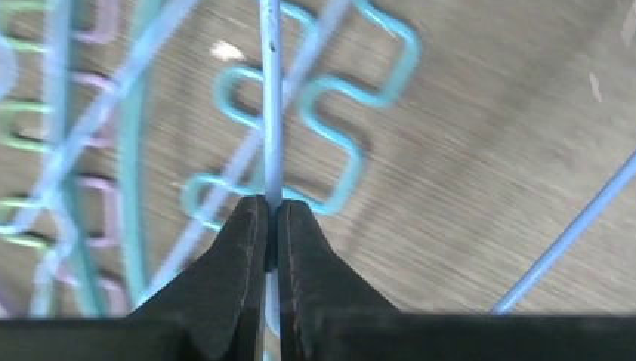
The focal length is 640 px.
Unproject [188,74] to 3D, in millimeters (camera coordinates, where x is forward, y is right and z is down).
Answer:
(271, -56, -46)

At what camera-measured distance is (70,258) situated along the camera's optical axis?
30.6 centimetres

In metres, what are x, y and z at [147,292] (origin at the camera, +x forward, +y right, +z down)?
(0.300, -0.080, 0.052)

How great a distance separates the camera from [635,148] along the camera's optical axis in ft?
0.778

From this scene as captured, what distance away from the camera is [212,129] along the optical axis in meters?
0.274

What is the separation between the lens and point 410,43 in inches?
9.56

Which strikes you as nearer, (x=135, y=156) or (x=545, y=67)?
(x=545, y=67)

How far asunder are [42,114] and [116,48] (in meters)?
0.051

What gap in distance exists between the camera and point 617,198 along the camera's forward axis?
0.243 metres

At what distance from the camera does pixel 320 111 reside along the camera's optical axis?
10.25 inches

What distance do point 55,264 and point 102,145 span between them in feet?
0.221

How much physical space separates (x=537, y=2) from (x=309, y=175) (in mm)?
110

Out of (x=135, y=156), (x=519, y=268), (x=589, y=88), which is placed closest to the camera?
(x=589, y=88)

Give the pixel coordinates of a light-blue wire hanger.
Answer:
[271,67]

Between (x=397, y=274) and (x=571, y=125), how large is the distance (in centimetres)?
9.0

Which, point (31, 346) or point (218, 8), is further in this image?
point (218, 8)

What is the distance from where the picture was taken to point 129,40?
0.898ft

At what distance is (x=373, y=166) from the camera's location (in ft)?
0.857
